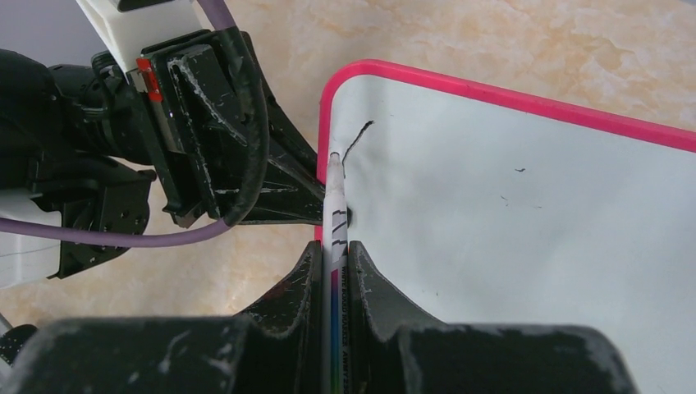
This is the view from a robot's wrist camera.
[INFO] pixel 629,30 range from camera: 347 millimetres
[INFO] camera-to-pixel 405,356 distance: 31 millimetres
[INFO] line length pixel 220,171 to pixel 405,356: 190 millimetres
